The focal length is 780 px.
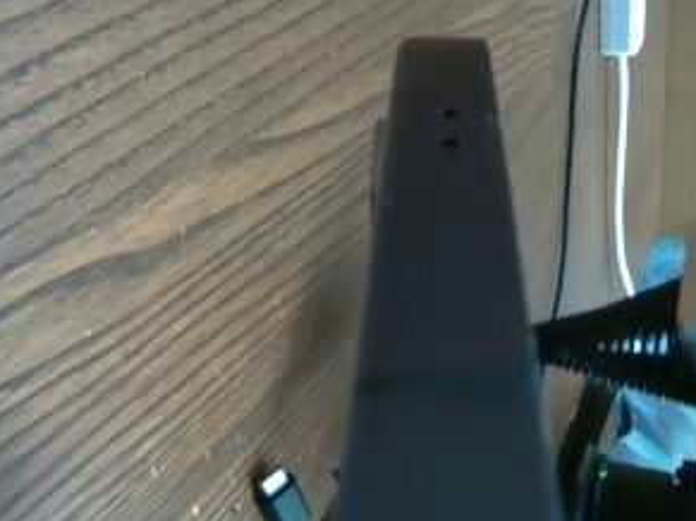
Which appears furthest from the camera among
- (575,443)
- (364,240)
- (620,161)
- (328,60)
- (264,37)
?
(620,161)

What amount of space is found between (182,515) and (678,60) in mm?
916

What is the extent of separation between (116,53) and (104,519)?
0.104 meters

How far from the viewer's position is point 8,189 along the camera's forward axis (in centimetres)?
15.2

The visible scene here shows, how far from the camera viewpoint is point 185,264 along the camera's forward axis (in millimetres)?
197

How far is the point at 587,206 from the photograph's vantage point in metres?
0.597

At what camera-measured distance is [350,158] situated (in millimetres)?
262

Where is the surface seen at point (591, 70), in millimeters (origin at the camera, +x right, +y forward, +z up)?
(184, 562, 143)

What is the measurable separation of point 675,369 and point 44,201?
24.5cm

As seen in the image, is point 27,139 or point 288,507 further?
point 288,507

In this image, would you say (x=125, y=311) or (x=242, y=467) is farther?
(x=242, y=467)

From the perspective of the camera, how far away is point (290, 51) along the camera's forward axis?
0.225 metres

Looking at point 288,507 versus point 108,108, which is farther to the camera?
point 288,507

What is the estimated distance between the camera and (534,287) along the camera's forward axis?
1.581ft

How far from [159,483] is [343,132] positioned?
0.121 metres

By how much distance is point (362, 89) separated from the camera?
0.862ft

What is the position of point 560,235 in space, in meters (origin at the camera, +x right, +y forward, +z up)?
(0.150, 0.533, 0.018)

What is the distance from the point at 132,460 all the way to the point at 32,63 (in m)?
0.092

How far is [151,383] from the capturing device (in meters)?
0.192

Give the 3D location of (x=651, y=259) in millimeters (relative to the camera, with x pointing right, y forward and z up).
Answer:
(430, 1056, 2)

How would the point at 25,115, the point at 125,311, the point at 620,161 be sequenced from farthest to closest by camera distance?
the point at 620,161
the point at 125,311
the point at 25,115

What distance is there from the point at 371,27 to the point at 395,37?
0.059ft

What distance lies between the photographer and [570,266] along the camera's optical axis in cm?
56.9
